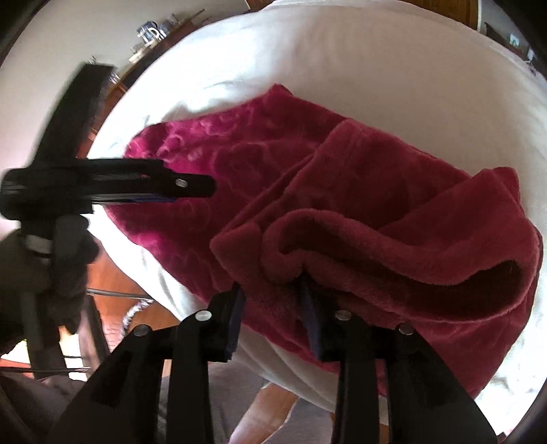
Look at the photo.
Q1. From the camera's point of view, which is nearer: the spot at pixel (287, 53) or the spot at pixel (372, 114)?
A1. the spot at pixel (372, 114)

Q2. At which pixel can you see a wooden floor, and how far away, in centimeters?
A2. (108, 275), 125 centimetres

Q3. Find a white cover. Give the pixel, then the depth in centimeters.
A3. (376, 68), 21 centimetres

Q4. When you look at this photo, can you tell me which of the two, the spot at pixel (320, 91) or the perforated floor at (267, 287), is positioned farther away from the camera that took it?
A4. I can't find the perforated floor in this picture.

